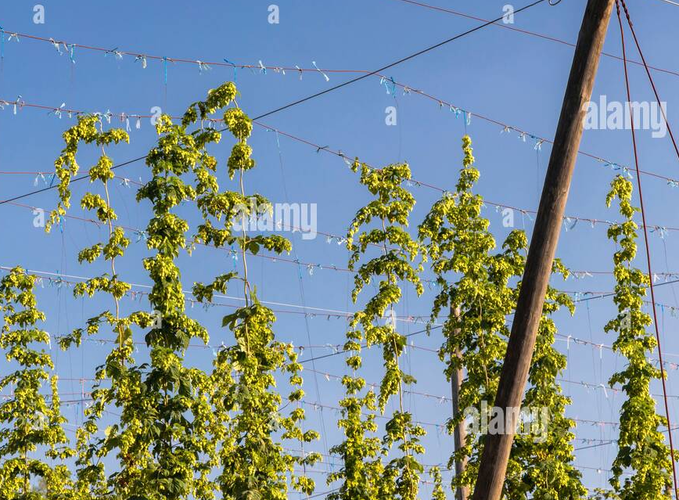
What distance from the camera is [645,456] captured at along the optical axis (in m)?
24.4

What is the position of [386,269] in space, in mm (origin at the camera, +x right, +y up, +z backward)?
(962, -407, -21321)

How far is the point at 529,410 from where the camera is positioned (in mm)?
22446

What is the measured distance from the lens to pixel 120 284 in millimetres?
19271

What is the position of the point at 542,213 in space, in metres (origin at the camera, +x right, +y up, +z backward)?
(1.99, 0.36, -10.20)

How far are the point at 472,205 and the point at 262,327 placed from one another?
5.58m

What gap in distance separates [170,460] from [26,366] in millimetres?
6998

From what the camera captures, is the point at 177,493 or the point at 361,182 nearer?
the point at 177,493

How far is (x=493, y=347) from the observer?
21.3 metres

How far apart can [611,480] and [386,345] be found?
24.5 ft

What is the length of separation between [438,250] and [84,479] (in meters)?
8.83

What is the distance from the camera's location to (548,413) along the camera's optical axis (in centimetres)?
2208

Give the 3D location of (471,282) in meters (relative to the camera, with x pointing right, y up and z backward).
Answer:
(2.75, -0.67, -21.61)

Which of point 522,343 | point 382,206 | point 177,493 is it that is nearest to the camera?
point 522,343

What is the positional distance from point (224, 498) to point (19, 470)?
243 inches

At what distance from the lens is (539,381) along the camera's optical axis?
2249 centimetres

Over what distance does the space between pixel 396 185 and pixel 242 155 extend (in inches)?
145

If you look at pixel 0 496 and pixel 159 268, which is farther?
pixel 0 496

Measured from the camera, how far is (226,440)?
1987 centimetres

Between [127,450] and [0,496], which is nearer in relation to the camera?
[127,450]

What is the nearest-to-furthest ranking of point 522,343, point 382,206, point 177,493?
1. point 522,343
2. point 177,493
3. point 382,206

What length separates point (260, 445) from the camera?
768 inches

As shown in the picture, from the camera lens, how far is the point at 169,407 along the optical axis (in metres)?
18.6
